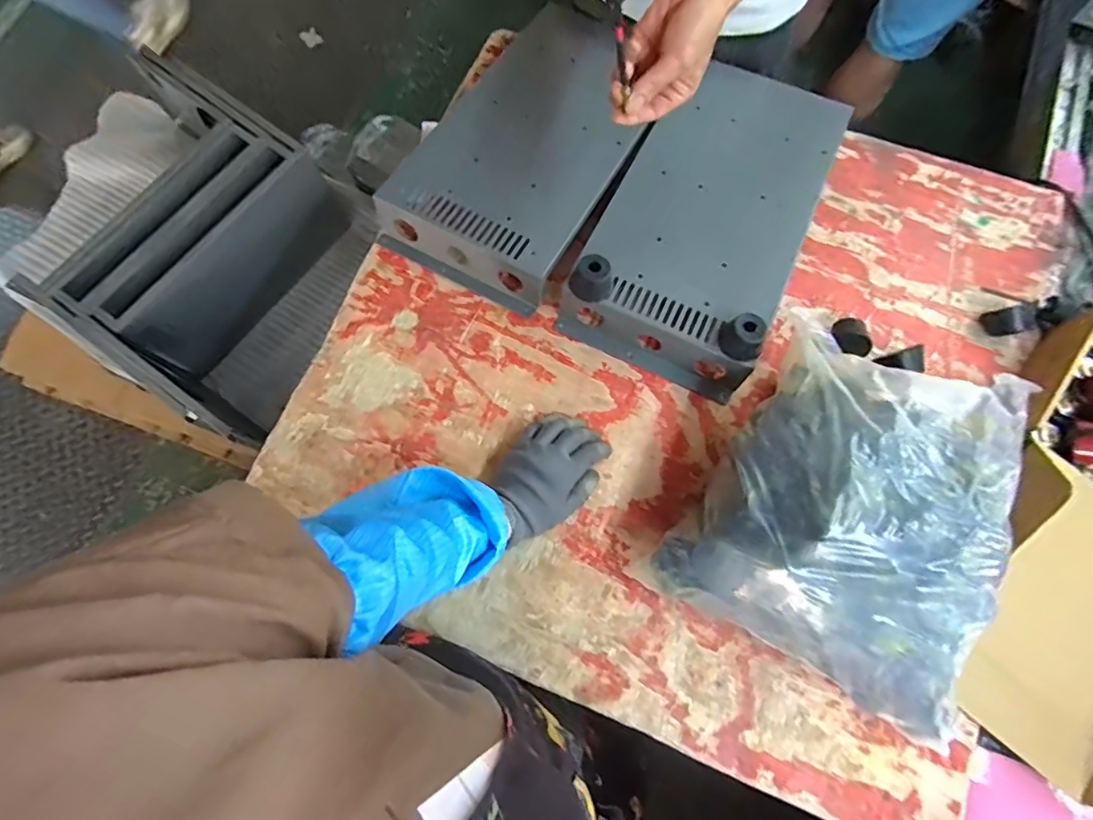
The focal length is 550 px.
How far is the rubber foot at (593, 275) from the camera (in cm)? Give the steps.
Edge pixels: (591, 254), (591, 303)
Real size ≈ 5.4 cm
Size in pixels = 303 − 254 = 49 px
Distance from the camera = focal length × real size / size in pixels = 550 × 5.4 / 49 = 60.6 cm
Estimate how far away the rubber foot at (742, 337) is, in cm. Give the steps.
Edge pixels: (716, 337), (765, 337)
Real size ≈ 5.2 cm
Size in pixels = 765 − 716 = 49 px
Distance from the camera = focal length × real size / size in pixels = 550 × 5.2 / 49 = 58.4 cm
